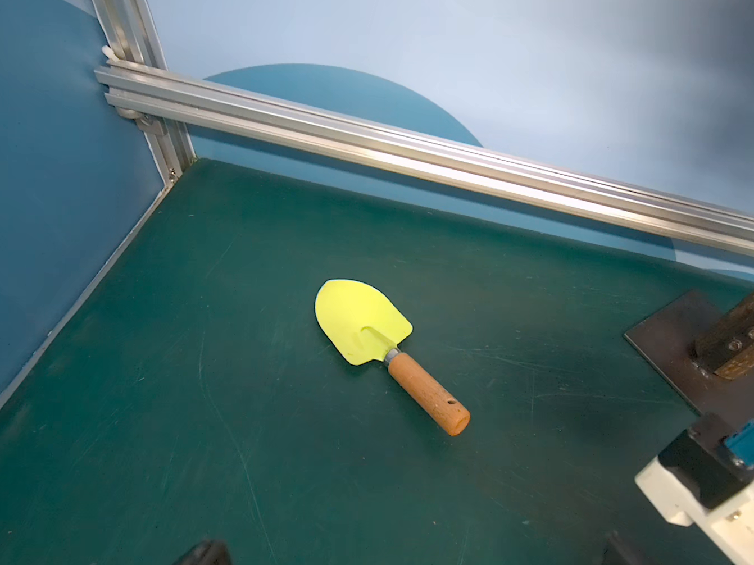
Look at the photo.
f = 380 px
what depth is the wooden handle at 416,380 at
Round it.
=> Around 31 cm.
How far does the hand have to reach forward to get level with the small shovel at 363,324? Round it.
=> Around 25 cm.
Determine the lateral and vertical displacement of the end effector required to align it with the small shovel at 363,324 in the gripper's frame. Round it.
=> 5 cm to the left / 7 cm down.
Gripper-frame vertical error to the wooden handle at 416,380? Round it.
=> 9 cm down.
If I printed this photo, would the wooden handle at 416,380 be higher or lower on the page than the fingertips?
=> Higher.
